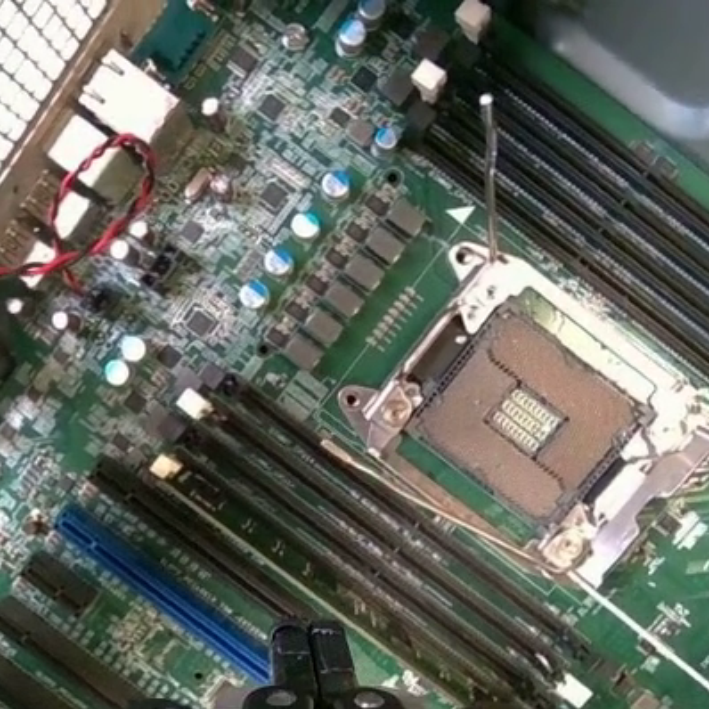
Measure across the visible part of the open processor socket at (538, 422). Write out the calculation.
True size ~ 8.5 cm
Edges: (426, 334), (646, 507)
Size in pixels = sqrt((646 - 426)**2 + (507 - 334)**2) = 280 px
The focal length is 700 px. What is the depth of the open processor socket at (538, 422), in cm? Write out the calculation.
Depth = focal length * true size / size in pixels = 700 * 8.5 / 280 = 21.2 cm
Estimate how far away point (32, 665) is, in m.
0.246
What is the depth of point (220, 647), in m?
0.229
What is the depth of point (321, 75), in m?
0.215
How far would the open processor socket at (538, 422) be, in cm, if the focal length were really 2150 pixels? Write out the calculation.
Depth = focal length * true size / size in pixels = 2150 * 8.5 / 280 = 65.3 cm
